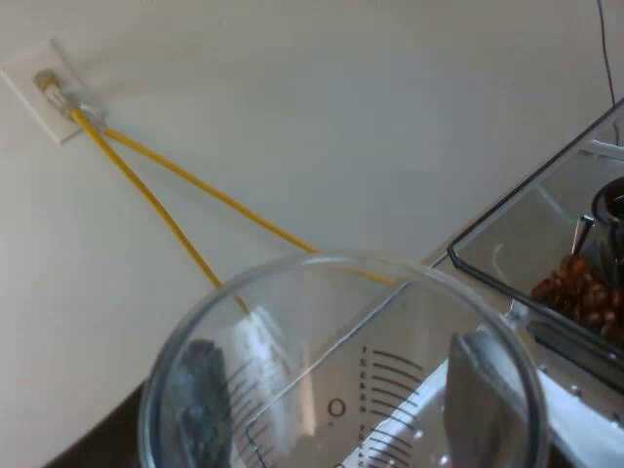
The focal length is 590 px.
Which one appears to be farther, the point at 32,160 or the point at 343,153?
the point at 343,153

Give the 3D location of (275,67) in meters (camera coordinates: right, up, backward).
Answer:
(-0.068, 0.278, -0.909)

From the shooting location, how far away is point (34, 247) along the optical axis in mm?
857

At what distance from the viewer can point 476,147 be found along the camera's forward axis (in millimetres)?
1102

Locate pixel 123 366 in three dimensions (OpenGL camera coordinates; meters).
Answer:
(-0.316, -0.189, -0.956)

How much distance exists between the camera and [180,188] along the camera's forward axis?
905 mm

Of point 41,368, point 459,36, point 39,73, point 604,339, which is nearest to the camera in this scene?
point 604,339

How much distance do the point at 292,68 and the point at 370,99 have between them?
0.149 metres

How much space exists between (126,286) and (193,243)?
0.121m

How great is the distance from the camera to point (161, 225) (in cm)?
91.9

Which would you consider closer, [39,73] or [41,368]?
[39,73]

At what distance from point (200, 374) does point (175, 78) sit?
83.1cm

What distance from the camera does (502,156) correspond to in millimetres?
1136

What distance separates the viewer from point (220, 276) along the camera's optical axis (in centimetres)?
98.1

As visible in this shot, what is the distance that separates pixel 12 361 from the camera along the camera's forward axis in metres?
0.884

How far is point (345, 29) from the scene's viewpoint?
936 millimetres

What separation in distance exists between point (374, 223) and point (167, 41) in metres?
0.459

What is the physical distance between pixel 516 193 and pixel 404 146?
0.799 meters

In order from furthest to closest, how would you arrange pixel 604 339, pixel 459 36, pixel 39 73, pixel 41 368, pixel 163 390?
pixel 459 36 → pixel 41 368 → pixel 39 73 → pixel 604 339 → pixel 163 390

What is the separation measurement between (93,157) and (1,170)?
119 millimetres

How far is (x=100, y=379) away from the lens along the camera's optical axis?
3.106 ft

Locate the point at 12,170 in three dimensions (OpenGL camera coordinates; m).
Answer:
(-0.423, 0.108, -0.821)
